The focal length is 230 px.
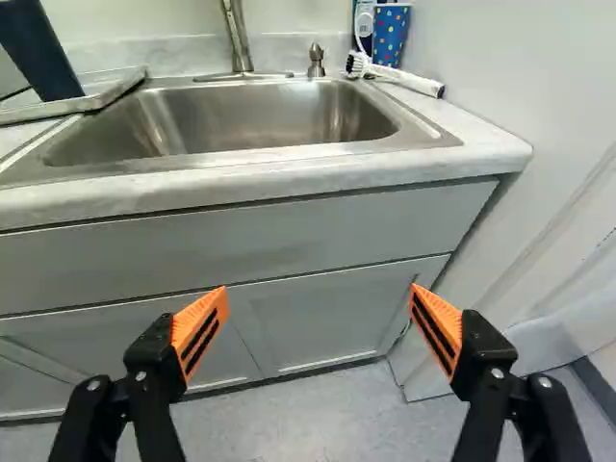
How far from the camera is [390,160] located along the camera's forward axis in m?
0.29

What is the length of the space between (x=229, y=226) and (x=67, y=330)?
0.40 m

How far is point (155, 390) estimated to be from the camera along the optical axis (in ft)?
0.32

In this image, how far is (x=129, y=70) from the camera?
600 millimetres

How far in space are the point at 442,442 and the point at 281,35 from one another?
51.56 inches

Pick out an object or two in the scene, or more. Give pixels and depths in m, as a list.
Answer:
- steel basin (260, 119): 0.633 m
- white-handled brush (403, 79): 0.520 m

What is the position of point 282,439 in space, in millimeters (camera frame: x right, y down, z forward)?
(-109, 630, 718)

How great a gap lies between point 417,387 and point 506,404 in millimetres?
790

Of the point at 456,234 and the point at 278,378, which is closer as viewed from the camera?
the point at 456,234

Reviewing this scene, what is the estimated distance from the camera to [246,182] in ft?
0.87

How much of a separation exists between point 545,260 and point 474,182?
0.14 meters

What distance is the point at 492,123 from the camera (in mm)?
379

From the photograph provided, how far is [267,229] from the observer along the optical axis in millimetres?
319

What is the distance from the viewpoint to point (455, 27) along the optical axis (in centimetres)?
42.2

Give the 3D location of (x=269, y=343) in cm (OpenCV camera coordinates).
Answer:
(-13.0, 28.6, 63.6)

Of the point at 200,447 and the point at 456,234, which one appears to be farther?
the point at 200,447

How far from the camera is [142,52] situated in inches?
23.21

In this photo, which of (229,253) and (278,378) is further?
(278,378)
